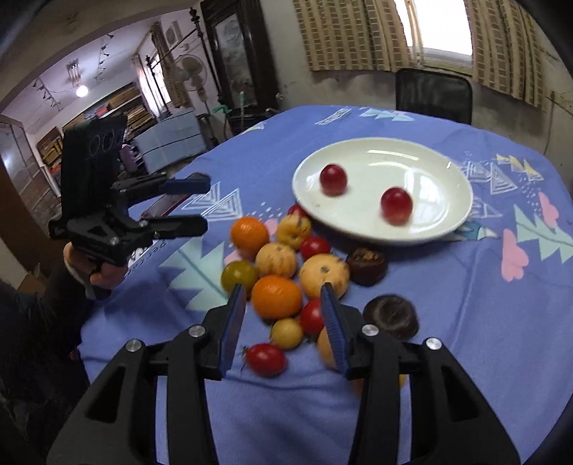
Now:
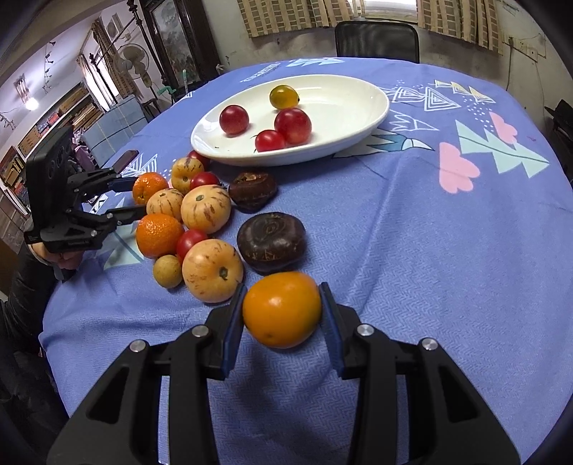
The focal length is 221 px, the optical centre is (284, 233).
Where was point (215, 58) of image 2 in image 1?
[274, 85]
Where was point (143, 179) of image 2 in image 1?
[243, 225]
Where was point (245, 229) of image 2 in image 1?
[372, 310]
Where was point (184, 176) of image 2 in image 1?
[294, 234]
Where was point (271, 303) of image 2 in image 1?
hidden
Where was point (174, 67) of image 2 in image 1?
[232, 87]
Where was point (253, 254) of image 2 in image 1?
hidden
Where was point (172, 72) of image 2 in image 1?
[229, 92]
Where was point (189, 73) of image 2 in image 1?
[247, 96]
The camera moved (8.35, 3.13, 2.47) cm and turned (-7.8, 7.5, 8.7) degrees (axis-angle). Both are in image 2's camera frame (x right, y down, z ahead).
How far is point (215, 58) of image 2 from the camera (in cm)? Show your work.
In image 1: (274, 85)
Lens distortion: too large to triangulate
Depth by eye ~ 122.0 cm
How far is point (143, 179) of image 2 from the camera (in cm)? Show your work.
In image 1: (243, 225)
Lens distortion: too large to triangulate
Depth by eye ~ 20.9 cm
